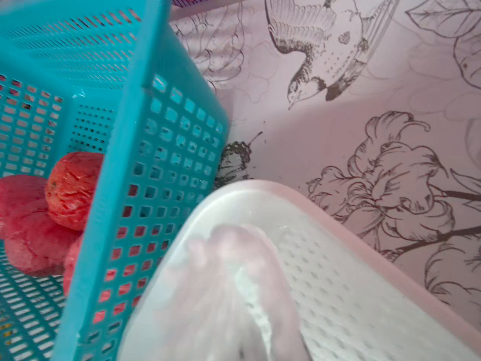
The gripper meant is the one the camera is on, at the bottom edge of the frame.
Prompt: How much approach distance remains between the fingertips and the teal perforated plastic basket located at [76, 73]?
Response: Around 24.5 cm.

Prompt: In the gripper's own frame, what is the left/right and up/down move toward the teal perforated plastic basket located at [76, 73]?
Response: 21.5 cm left / 7.6 cm up.

